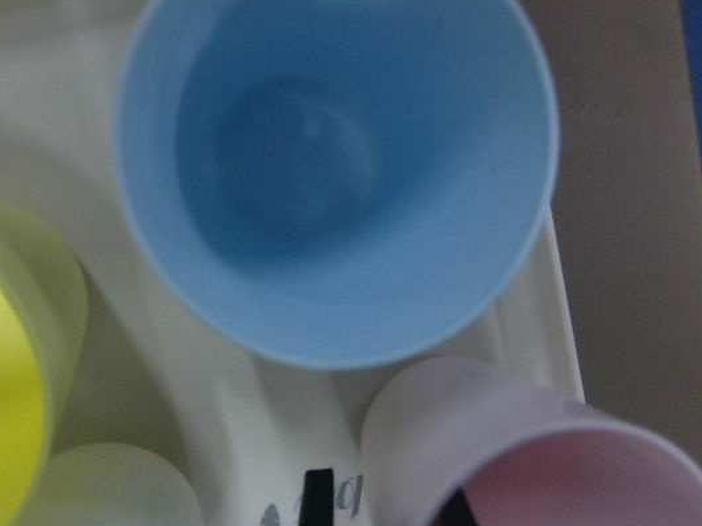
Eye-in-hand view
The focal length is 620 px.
### Please identify which of the surface at (694, 279) and the surface at (431, 117) is nearest the camera.
surface at (431, 117)

### Please identify which of the surface at (430, 331) and the surface at (577, 237) is nearest the camera.
surface at (430, 331)

### Please identify which of the surface at (241, 39) and the surface at (118, 246) is nearest the camera.
surface at (241, 39)

### Depth to the surface at (438, 229), please. In centimeters, please. Leave out the unit.
14.0

### Estimate the real-world distance between the surface at (577, 237) and the surface at (438, 229). In centimeters, please. Leave out the unit.
9.3

